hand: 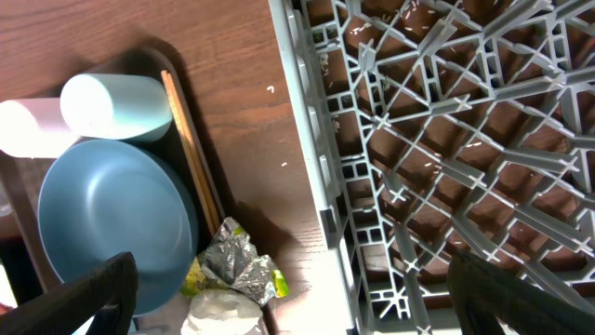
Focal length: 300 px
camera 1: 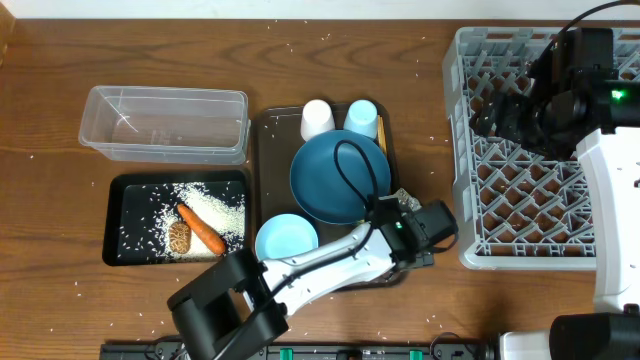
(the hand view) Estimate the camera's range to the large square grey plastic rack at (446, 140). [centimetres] 28.4 cm
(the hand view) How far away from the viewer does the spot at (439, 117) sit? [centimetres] 28.2 cm
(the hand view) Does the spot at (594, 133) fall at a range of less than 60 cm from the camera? yes
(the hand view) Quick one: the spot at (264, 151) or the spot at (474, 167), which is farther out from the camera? the spot at (264, 151)
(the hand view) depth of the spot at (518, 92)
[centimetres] 25.2 cm
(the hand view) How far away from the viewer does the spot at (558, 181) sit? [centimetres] 25.7 cm
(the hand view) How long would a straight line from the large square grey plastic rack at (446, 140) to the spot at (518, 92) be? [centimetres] 6.7 cm
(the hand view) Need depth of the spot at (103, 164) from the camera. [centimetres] 36.3 cm
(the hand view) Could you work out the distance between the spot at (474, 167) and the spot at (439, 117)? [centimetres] 5.7 cm
